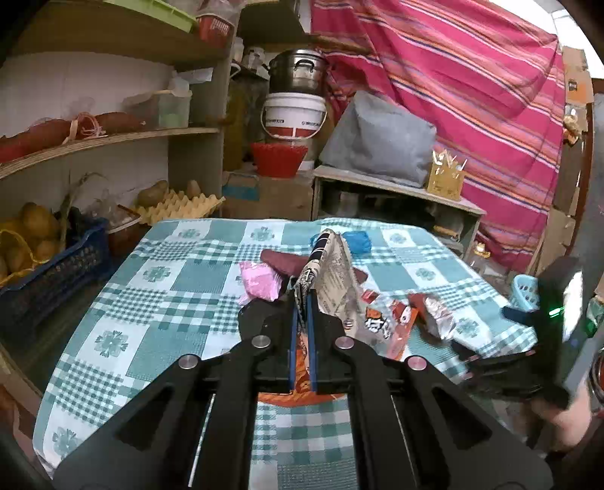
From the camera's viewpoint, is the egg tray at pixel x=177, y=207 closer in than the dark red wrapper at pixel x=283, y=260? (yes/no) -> No
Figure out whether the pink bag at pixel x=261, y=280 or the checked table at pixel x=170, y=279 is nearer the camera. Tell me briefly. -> Closer: the pink bag
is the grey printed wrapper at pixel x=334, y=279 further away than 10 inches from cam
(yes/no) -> No
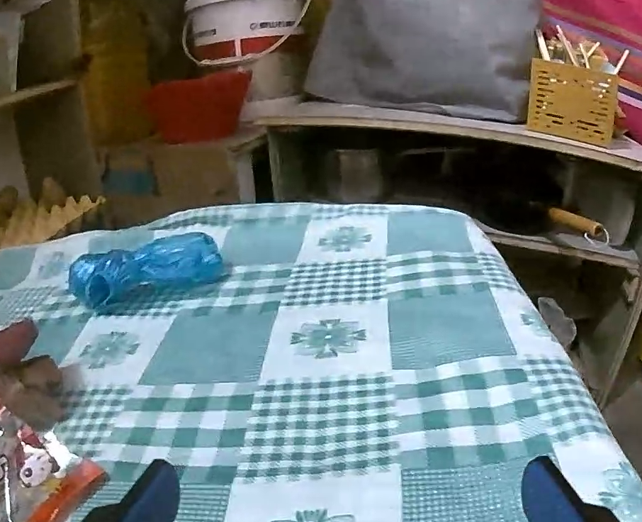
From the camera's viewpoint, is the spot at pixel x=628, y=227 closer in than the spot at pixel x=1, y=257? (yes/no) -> No
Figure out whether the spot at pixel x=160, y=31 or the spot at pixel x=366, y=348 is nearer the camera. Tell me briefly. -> Closer: the spot at pixel x=366, y=348
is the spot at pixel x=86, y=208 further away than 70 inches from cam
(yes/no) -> No
